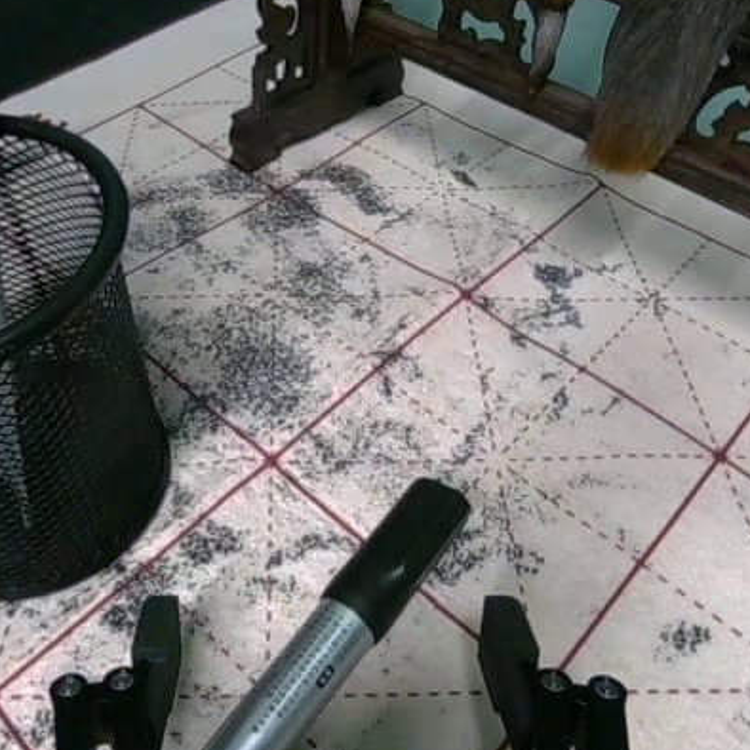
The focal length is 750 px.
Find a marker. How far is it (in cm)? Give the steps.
Position in the image: (313, 669)
Endpoints: (296, 632), (349, 673)
Apparent span = sqrt((349 - 296)**2 + (673 - 632)**2) = 67 px
Actual span ~ 1.6 cm
Depth = focal length * actual span / apparent span = 750 * 1.6 / 67 = 17.9 cm
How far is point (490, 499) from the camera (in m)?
0.225
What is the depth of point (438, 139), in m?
0.347
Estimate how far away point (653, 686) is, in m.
0.190
